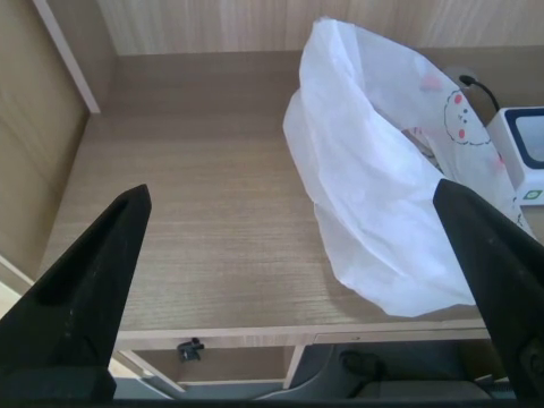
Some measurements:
Question: Which is closest to the camera between the shopping bag seen at x=375, y=170 and the surface at x=371, y=71?
Answer: the shopping bag seen at x=375, y=170

Question: Quick one: the surface at x=200, y=371 or the surface at x=143, y=178, which is farther out from the camera?
Answer: the surface at x=200, y=371

Question: So how far is the surface at x=200, y=371 from the shopping bag seen at x=375, y=170?
Answer: 74.9 cm

Question: How far is the surface at x=390, y=385 from where the picture was taken?
Answer: 101.4 cm

Question: Depth of the surface at x=315, y=272 from the viewer?
Answer: 41.7 cm

Question: I'd like to know which is nearer the camera: the surface at x=356, y=329 or the surface at x=425, y=150.
Answer: the surface at x=356, y=329

